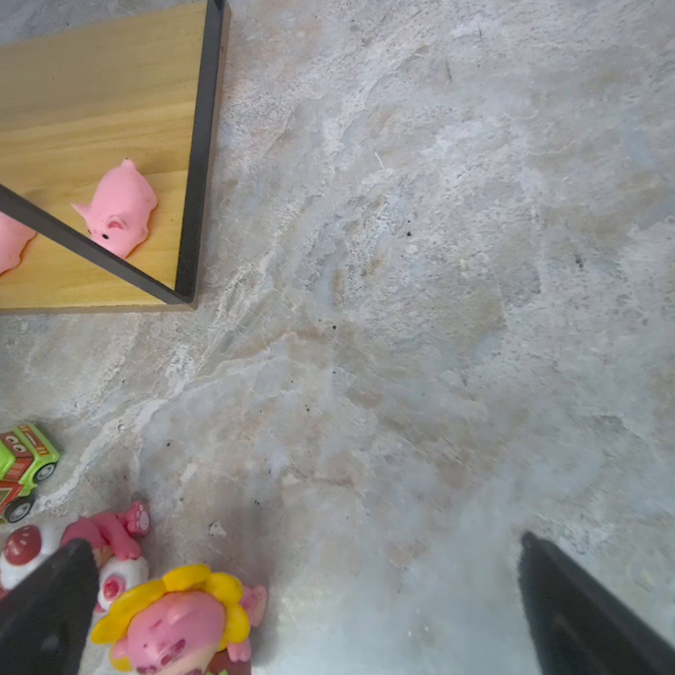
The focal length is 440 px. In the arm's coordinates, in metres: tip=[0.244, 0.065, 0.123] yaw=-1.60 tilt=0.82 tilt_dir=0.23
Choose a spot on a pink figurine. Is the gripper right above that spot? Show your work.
Pink figurine: at (116, 217)
Spot straight below the gripper: (369, 512)
Gap right in the picture ~ -0.120 m
Gap up in the picture ~ 0.134 m
Picture right, in the arm's axes = (cos(yaw), sin(yaw)) = (cos(-1.60), sin(-1.60)) = (-0.029, -1.000)
Picture up, in the arm's axes = (-sin(yaw), cos(yaw)) = (1.000, -0.029)
Move = gap right * picture right + gap up * picture up = -0.120 * (-0.029, -1.000) + 0.134 * (1.000, -0.029) = (0.137, 0.116) m
Goal = tip + move = (0.244, 0.065) + (0.137, 0.116) = (0.381, 0.181) m
Distance to move = sqrt(0.137**2 + 0.116**2) = 0.180 m
Lined up (within 0.02 m)? 0.180 >= 0.02, so no
